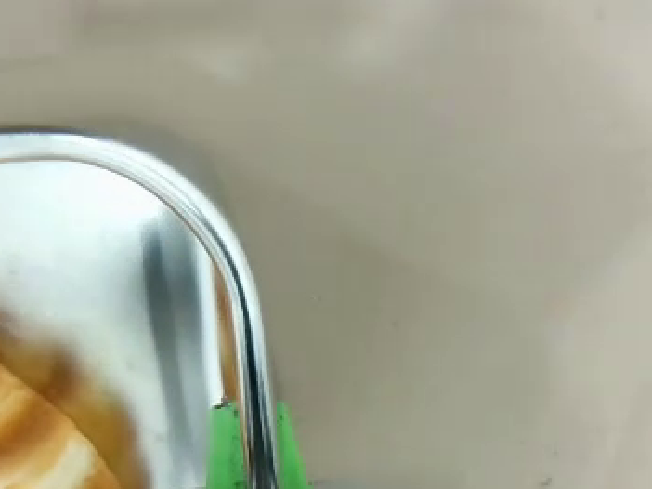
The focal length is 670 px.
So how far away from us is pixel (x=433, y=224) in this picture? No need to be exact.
about 143 mm

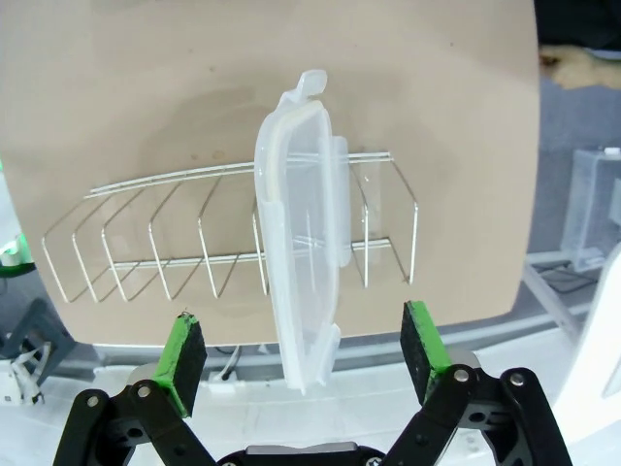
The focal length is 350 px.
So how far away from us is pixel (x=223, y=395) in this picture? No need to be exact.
about 1515 mm

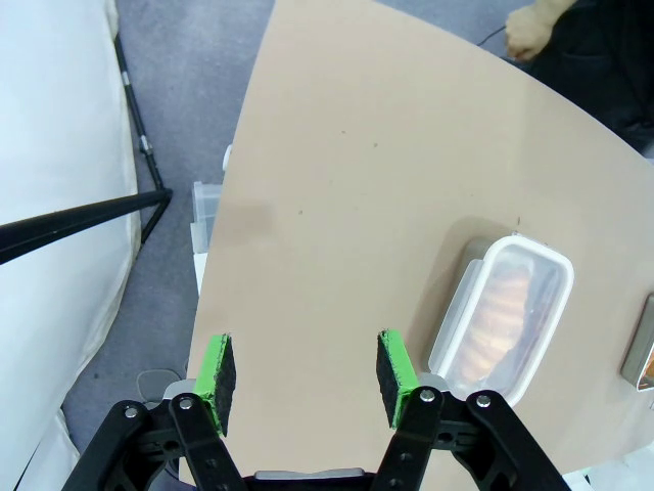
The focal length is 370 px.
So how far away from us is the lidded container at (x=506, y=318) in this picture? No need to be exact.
about 389 mm

